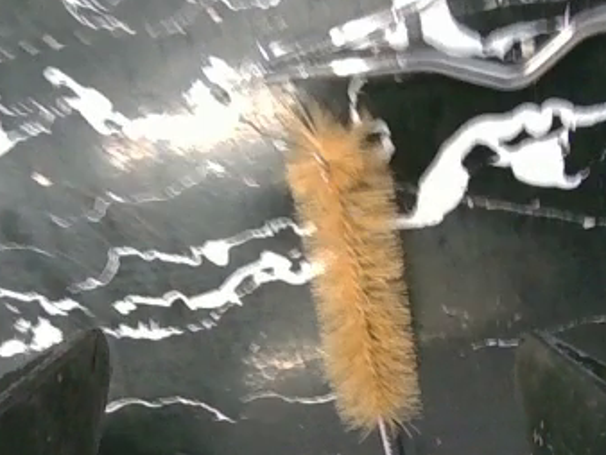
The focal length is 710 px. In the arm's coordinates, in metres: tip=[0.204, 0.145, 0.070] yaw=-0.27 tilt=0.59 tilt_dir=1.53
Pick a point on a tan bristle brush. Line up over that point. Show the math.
Tan bristle brush: pixel (339, 178)
Where the gripper would land: (336, 273)
Error right in the picture ≈ 0.001 m
Error up in the picture ≈ 0.026 m
Picture right, in the arm's axes = (cos(yaw), sin(yaw)) = (cos(-0.27), sin(-0.27)) = (0.964, -0.267)
Picture up, in the arm's axes = (-sin(yaw), cos(yaw)) = (0.267, 0.964)
Move = error right × picture right + error up × picture up = 0.001 × (0.964, -0.267) + 0.026 × (0.267, 0.964) = (0.008, 0.025) m
New position = tip + move = (0.204, 0.145) + (0.008, 0.025) = (0.212, 0.170) m
Distance to move = √(0.008² + 0.025²) = 0.026 m
Already lined up (within 0.02 m)? 0.026 ≥ 0.02, so no
